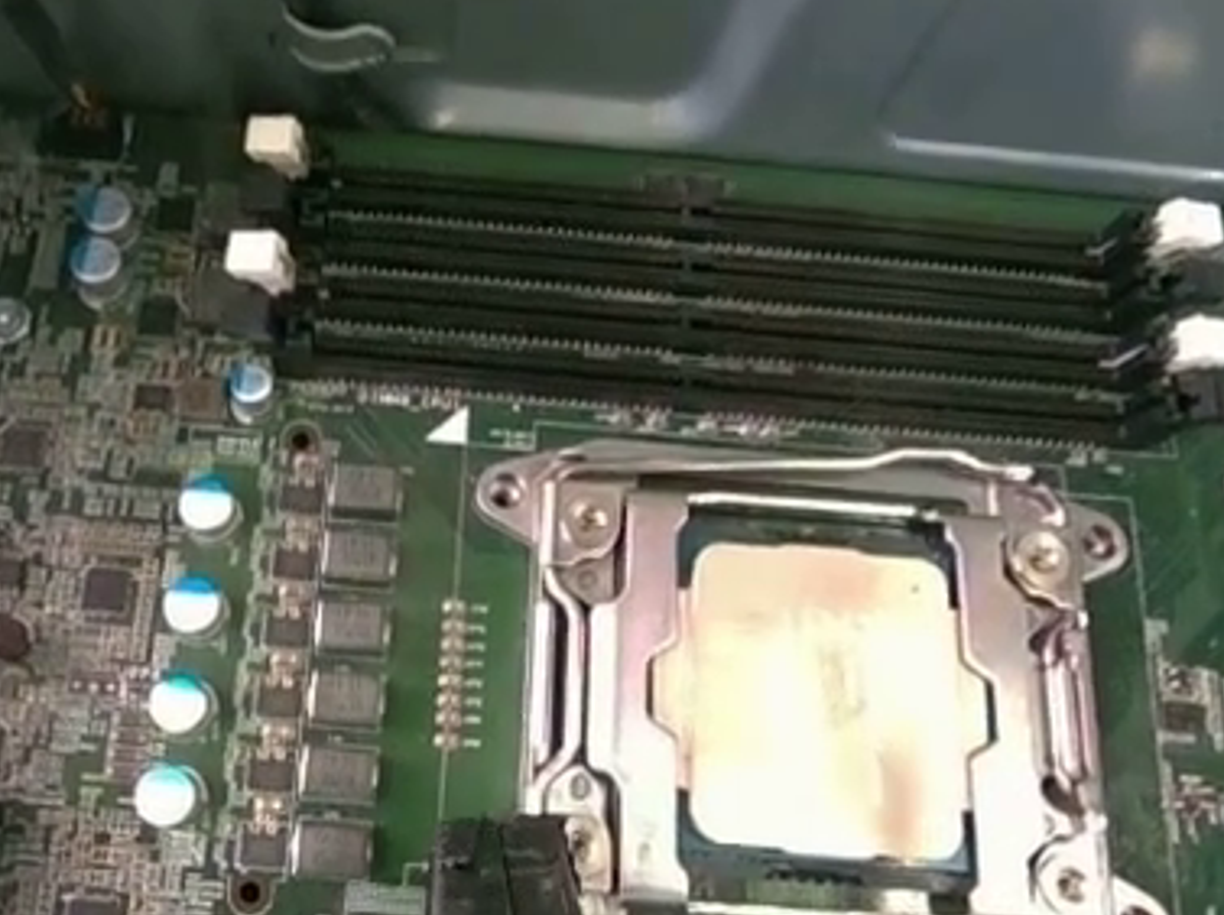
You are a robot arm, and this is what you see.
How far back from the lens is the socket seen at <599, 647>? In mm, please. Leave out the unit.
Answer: 186
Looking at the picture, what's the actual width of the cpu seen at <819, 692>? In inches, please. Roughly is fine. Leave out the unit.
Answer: 2
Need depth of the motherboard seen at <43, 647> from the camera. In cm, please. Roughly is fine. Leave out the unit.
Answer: 19
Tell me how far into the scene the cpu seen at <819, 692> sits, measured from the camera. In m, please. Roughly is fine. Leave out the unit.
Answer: 0.18
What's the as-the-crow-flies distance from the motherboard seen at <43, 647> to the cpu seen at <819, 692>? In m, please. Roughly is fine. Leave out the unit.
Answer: 0.11
